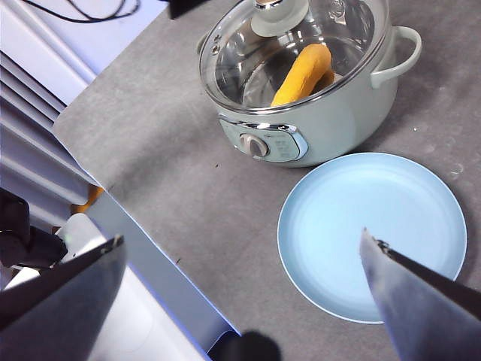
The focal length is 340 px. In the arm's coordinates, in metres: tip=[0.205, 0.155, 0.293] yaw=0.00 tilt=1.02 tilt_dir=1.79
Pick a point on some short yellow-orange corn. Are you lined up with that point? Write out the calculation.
Short yellow-orange corn: at (302, 74)
Where the gripper would land if it went straight down: (334, 353)
Error right in the image ≈ 0.015 m (measured parallel to the ground, though from here the point appears left of the landing spot)
Error up in the image ≈ 0.321 m
Image right, in the arm's axes = (cos(yaw), sin(yaw)) = (cos(0.00), sin(0.00)) = (1.000, 0.000)
Image up, in the arm's axes = (-sin(yaw), cos(yaw)) = (0.000, 1.000)
Move = error right · image right + error up · image up = 0.015 · (1.000, 0.000) + 0.321 · (0.000, 1.000) = (0.015, 0.321) m
New position = tip + move = (0.205, 0.155) + (0.015, 0.321) = (0.220, 0.476) m
Length of the move = √(0.015² + 0.321²) = 0.321 m
Lined up (within 0.02 m)? 0.321 ≥ 0.02, so no
